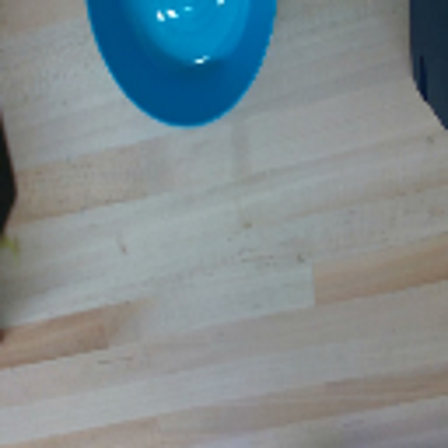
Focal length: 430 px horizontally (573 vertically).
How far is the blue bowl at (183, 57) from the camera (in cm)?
29.3
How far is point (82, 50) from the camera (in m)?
0.315
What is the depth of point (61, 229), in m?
0.368
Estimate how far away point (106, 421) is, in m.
0.451
